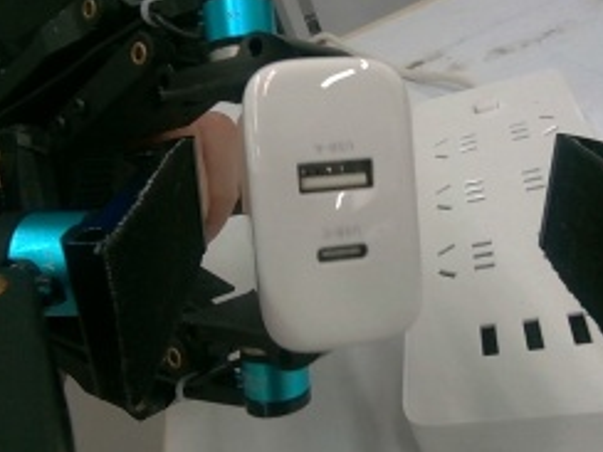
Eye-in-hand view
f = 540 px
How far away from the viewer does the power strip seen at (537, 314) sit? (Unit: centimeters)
17.5
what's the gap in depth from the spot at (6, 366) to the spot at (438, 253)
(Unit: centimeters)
15.8
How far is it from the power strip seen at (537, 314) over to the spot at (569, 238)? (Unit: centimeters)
8.6
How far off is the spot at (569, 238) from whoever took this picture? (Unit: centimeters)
9.8
